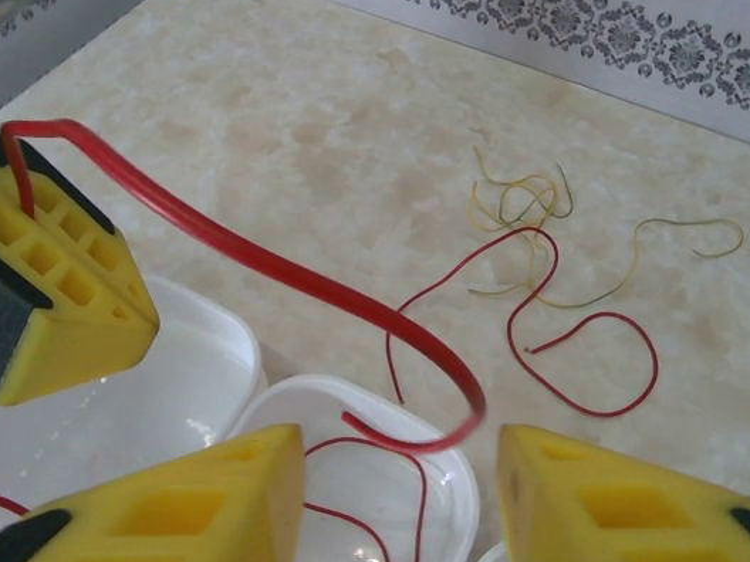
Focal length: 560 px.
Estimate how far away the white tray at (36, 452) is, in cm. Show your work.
Actual span ≈ 21.6 cm
Opposite edges: (1, 494), (239, 319)
Apparent span = √((239 − 1)² + (494 − 319)²) = 295 px
Distance from the camera = focal length × actual span / apparent span = 560 × 21.6 / 295 = 41.0 cm
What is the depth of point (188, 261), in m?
0.51
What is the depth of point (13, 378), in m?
0.14
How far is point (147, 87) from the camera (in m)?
0.65
